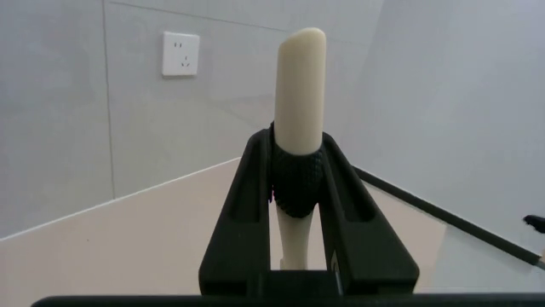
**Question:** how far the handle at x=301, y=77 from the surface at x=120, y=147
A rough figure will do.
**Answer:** 45 centimetres.

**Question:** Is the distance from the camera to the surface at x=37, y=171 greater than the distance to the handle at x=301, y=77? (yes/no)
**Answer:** Yes.

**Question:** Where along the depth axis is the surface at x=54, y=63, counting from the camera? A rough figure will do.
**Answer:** 33 centimetres.

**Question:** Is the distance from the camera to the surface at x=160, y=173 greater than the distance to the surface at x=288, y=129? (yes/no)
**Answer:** Yes.

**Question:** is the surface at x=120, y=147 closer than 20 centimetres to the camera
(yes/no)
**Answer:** No.

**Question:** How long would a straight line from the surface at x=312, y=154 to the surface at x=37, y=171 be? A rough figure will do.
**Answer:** 43 centimetres.

